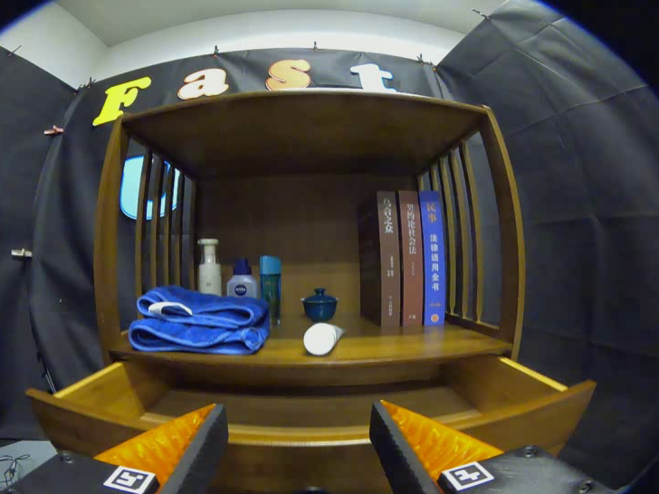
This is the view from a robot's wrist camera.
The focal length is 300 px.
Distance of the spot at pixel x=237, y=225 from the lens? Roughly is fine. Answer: 0.66 m
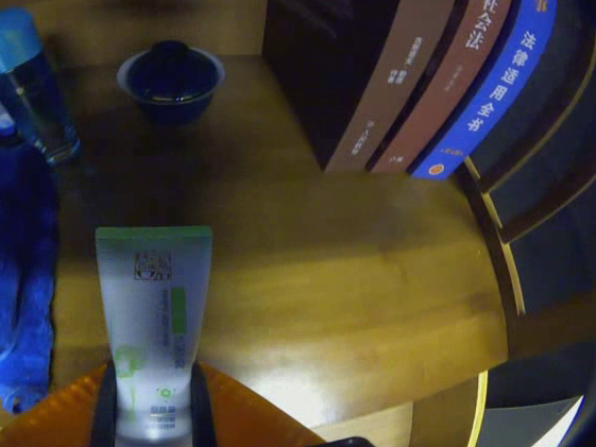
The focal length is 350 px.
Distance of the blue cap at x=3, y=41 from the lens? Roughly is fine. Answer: 0.10 m
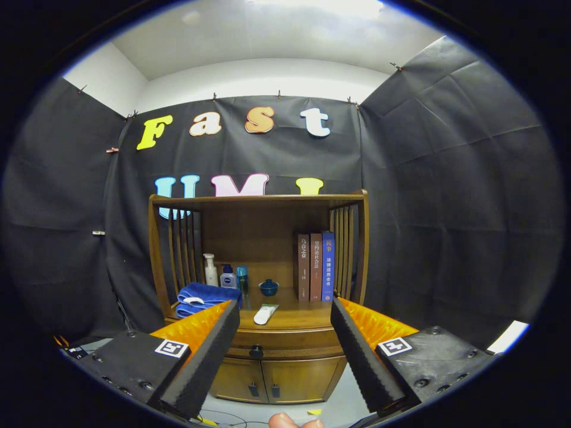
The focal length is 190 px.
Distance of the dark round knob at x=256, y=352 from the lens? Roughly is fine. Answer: 0.38 m
